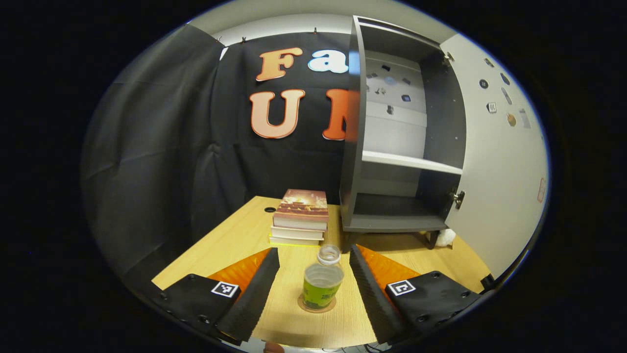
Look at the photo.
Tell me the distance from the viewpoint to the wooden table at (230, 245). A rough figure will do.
roughly 45 centimeters
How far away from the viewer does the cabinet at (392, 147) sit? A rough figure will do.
roughly 62 centimeters
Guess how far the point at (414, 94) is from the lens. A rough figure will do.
roughly 53 centimeters
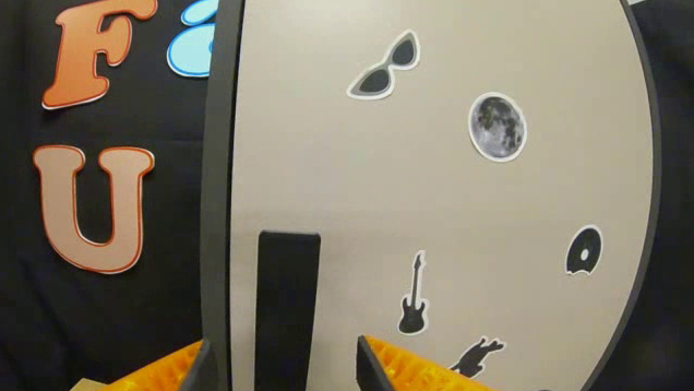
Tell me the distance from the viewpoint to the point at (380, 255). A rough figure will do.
roughly 18 centimeters
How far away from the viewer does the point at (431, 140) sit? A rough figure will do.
roughly 18 centimeters
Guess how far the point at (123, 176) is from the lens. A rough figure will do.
roughly 61 centimeters
